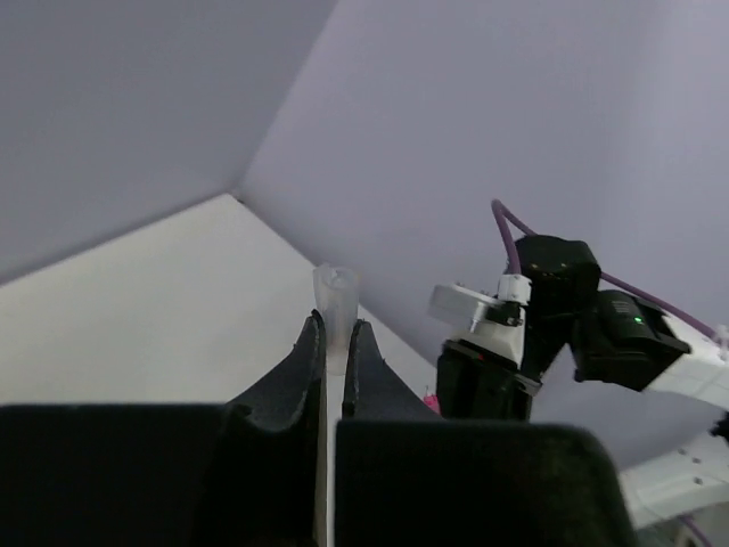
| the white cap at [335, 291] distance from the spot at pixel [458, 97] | 66.2cm |
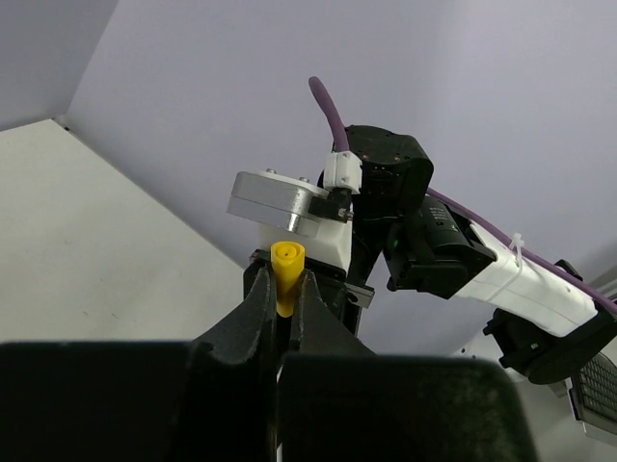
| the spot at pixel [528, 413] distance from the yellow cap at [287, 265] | 125.2cm |
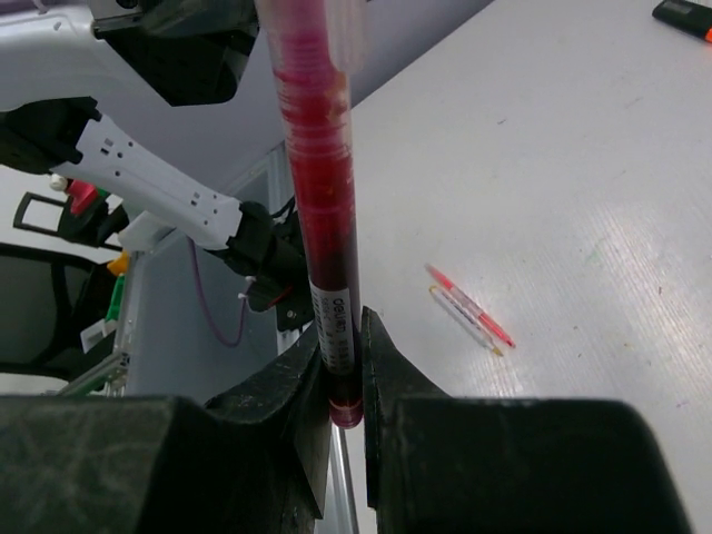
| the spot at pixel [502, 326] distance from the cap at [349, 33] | 42.5cm |
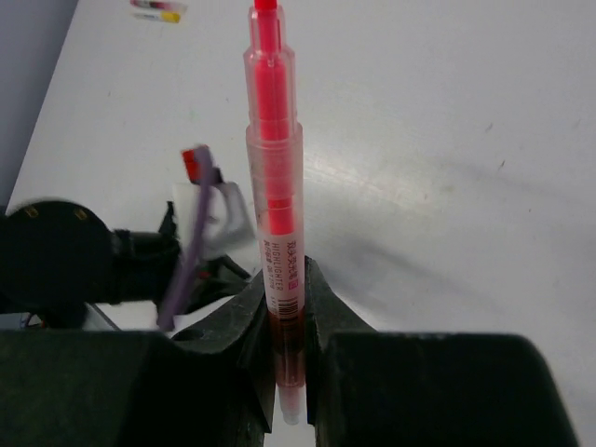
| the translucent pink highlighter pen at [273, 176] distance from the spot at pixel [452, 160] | 30.2cm |
